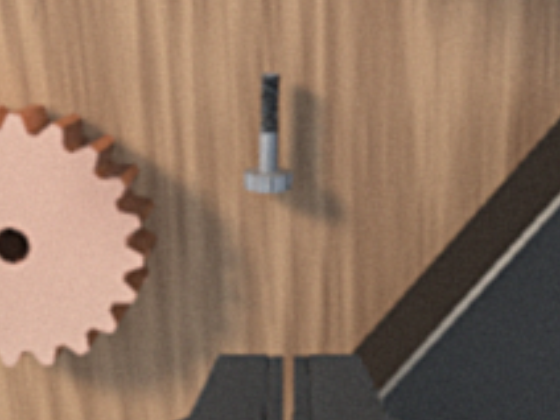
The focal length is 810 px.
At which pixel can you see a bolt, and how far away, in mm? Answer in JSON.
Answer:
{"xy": [268, 143], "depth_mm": 155}

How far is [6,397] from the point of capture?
7.06 inches

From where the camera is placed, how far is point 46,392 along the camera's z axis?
17.9 centimetres

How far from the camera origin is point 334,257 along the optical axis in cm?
16.7

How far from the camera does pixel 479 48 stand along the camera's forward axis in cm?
15.5

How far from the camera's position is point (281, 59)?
6.19 inches
